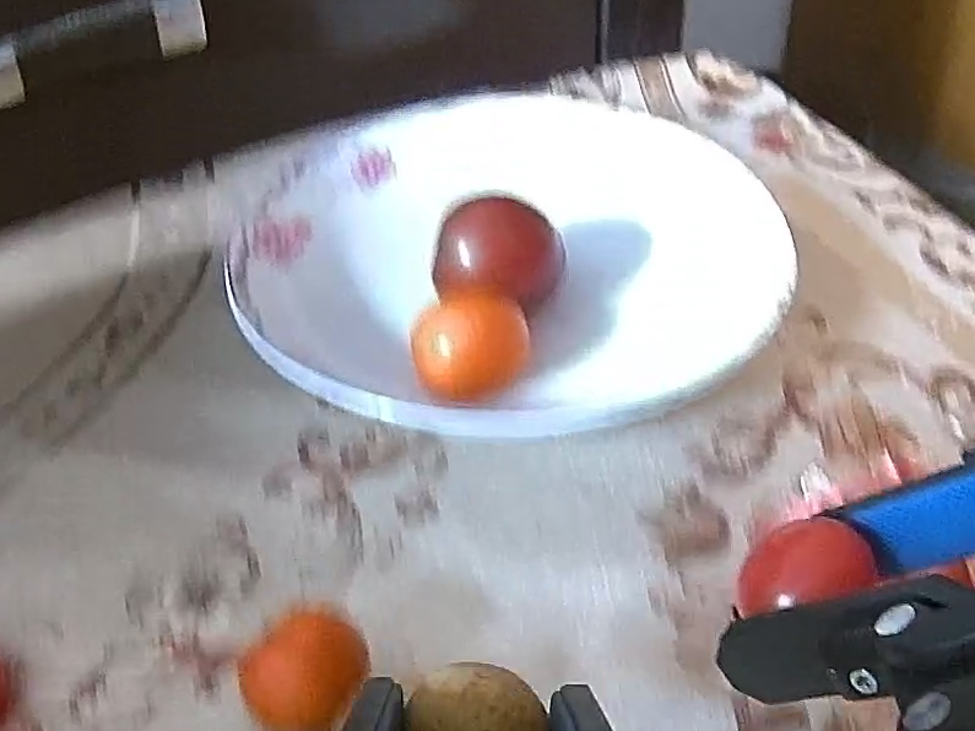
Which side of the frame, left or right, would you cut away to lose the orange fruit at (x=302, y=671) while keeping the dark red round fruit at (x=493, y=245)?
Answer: Left
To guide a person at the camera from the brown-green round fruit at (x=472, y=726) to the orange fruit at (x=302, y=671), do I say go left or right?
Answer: Left
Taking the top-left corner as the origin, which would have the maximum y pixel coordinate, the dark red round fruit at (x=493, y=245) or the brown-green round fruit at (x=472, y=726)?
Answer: The brown-green round fruit
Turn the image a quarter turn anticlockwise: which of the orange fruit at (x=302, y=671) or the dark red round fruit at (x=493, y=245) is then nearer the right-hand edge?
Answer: The orange fruit
